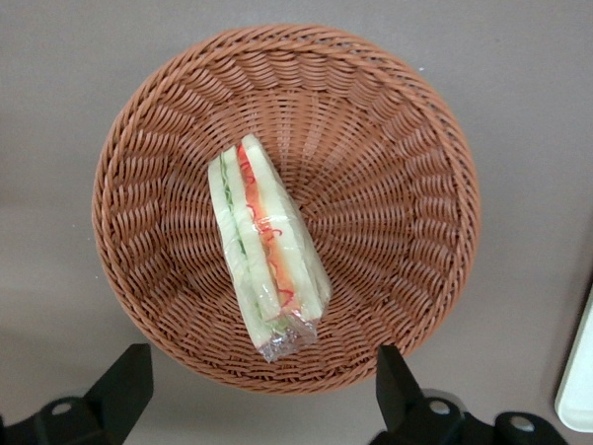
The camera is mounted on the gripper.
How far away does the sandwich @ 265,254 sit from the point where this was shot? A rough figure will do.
about 0.25 meters
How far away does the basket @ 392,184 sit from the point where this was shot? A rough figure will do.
about 0.32 meters
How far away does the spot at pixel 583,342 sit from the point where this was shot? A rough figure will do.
about 0.38 meters
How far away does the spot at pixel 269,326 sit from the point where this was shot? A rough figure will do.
about 0.23 meters
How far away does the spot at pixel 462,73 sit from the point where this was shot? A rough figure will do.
about 0.31 meters
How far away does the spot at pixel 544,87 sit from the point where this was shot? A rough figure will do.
about 0.31 meters
